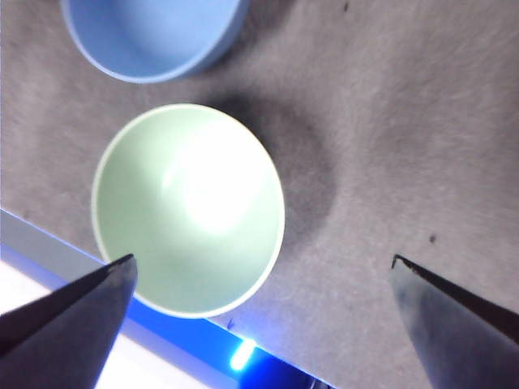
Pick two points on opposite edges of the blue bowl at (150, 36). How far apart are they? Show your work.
True span: about 11.1 cm
Edge pixels: (73, 41), (233, 41)
Span in pixels = 233 - 73 = 160 px
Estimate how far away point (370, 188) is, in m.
0.251
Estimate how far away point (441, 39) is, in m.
0.231
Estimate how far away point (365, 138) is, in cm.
24.9
